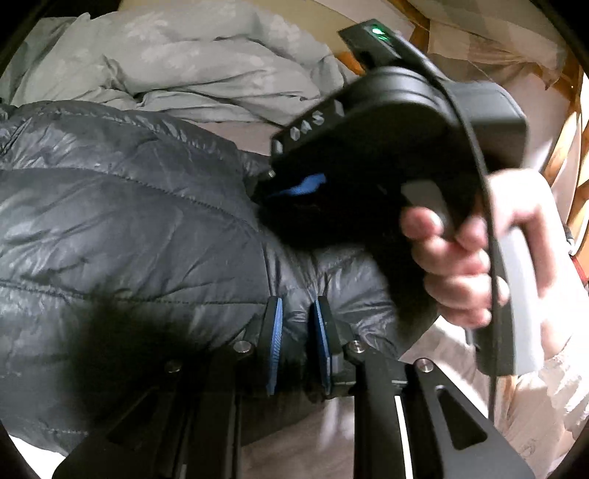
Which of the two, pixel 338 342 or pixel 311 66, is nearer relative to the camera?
pixel 338 342

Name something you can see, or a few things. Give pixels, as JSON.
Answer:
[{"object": "dark puffer jacket", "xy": [129, 206]}]

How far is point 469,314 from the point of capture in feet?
0.25

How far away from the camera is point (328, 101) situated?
0.240ft

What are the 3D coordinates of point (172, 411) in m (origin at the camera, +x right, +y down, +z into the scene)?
(-0.036, 0.049, 0.047)

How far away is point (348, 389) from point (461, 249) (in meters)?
0.07

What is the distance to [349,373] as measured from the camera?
0.219 ft

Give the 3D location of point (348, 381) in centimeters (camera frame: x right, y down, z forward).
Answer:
(1.8, 4.4, 6.3)

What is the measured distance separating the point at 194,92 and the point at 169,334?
433 millimetres

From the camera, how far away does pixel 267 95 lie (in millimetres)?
371

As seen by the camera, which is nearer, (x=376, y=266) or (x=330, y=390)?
(x=330, y=390)

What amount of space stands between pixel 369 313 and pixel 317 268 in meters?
0.04

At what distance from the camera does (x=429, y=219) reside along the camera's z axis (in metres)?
0.08

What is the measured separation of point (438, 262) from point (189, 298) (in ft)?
0.37

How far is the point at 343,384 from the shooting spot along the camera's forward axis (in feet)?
0.21

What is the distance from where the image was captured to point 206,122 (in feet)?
1.20

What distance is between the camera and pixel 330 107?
7.3 centimetres

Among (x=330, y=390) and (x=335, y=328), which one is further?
(x=335, y=328)
